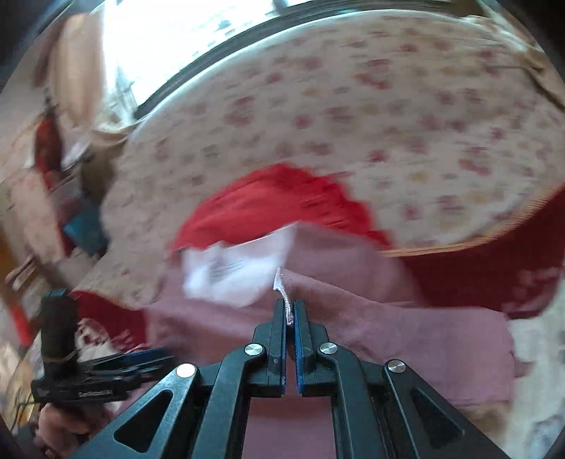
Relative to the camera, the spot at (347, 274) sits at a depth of 206 mm.
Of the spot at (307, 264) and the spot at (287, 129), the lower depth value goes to the spot at (307, 264).
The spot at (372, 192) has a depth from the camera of 293 mm.
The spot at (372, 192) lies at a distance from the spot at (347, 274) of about 153 mm.
